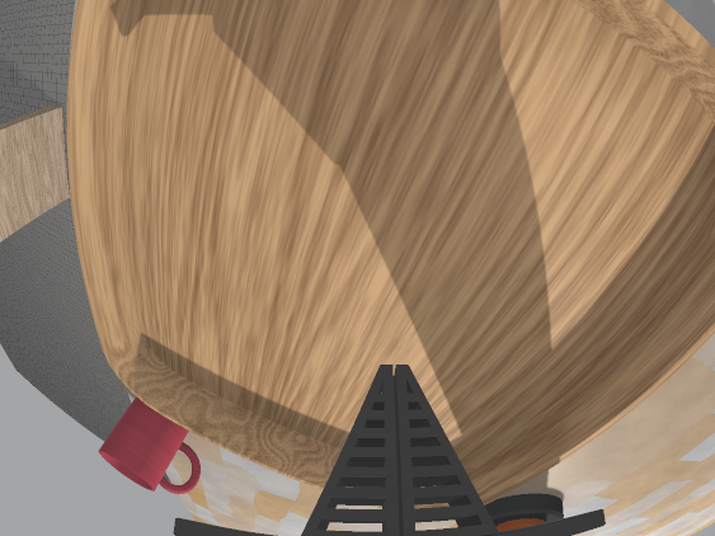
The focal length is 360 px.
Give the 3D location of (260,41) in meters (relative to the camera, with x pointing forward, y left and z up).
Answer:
(0.117, 0.038, 0.089)

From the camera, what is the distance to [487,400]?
0.632 ft

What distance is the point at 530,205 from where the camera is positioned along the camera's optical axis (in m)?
0.128

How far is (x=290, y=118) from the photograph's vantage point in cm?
13.2

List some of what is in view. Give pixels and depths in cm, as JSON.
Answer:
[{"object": "tray", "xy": [407, 201], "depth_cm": 14.0}, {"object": "mug", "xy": [149, 448], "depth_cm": 26.3}]

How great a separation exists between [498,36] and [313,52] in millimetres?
67

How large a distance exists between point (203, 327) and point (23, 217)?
1527 millimetres

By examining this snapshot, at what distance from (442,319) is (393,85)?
10.8 centimetres

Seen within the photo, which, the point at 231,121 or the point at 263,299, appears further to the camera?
the point at 263,299

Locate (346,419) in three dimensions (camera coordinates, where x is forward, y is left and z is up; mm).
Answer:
(233, 9, -106)

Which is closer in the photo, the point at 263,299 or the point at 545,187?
the point at 545,187

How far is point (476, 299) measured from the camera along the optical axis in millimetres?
157

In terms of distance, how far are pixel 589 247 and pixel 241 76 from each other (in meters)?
0.162

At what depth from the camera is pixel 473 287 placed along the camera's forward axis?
154 mm

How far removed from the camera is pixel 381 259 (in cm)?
15.8

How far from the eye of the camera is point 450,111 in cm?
11.7

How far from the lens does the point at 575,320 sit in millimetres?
150

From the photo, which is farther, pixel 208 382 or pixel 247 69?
pixel 208 382
